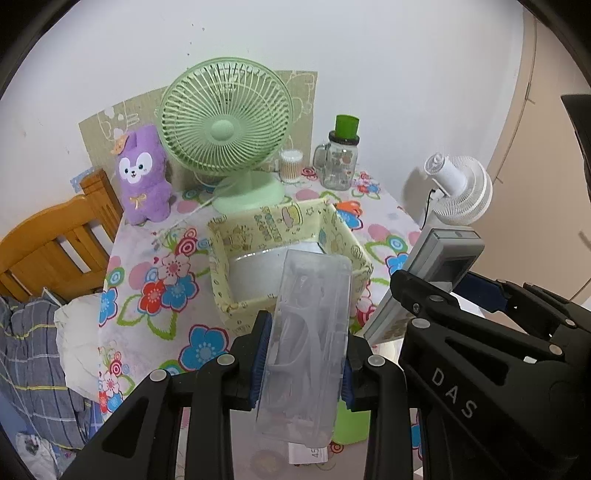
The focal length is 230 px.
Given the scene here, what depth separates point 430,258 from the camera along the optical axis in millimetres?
108

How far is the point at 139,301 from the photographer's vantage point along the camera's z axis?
0.328m

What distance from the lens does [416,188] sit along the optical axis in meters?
0.876

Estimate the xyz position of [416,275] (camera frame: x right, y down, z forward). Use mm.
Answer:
(71, 10, 122)

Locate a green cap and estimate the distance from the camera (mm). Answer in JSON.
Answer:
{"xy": [347, 127], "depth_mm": 427}

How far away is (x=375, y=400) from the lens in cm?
6.1

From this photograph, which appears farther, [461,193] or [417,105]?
[461,193]

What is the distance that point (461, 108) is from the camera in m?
0.585

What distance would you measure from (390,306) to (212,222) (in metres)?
0.268

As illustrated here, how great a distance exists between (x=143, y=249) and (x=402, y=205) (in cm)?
98.2

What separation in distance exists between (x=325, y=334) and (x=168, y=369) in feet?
0.977

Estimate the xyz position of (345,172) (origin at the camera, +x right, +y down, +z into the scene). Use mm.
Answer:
(113, -202, 503)

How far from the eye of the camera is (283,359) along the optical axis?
83 mm

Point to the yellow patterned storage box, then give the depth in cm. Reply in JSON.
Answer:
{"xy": [236, 236], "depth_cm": 35.1}

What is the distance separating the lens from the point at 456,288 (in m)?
0.132

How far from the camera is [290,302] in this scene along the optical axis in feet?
0.305

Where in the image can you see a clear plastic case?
(308,340)

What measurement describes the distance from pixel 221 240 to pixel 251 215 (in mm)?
62

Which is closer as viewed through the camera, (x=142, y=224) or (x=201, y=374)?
(x=201, y=374)

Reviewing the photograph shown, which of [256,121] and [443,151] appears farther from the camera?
[443,151]

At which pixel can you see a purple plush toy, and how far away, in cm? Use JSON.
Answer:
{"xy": [142, 175], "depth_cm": 37.8}

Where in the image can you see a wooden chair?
(55, 244)

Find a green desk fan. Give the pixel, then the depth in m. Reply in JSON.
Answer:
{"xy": [225, 137], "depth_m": 0.290}
